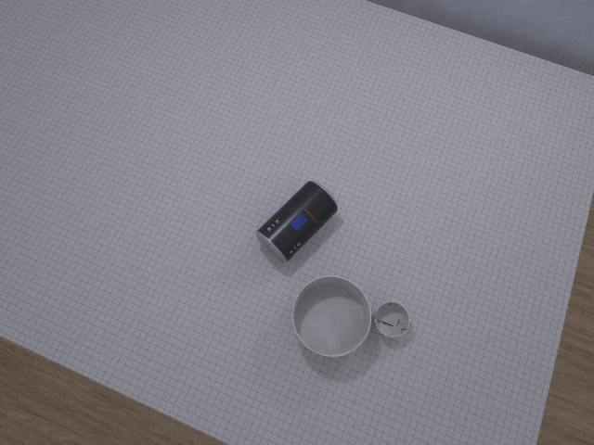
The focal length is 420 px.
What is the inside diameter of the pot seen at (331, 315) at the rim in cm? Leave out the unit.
10.7

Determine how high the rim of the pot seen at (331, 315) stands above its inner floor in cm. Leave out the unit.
5.0

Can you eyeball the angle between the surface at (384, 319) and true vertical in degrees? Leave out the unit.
90

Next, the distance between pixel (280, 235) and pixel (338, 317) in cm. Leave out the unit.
15.3

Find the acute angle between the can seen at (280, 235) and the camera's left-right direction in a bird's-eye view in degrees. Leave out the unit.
46

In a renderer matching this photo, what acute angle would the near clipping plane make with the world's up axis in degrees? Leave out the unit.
73

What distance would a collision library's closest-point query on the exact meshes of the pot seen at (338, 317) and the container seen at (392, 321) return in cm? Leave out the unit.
1.0

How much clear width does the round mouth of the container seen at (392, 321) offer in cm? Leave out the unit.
4.9

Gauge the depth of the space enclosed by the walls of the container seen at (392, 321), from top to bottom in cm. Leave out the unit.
2.7

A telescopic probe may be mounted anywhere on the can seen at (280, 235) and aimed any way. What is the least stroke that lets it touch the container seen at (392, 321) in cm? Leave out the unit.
14.3

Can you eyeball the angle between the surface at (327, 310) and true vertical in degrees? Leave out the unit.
90

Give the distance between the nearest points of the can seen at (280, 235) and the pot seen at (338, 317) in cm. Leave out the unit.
4.7

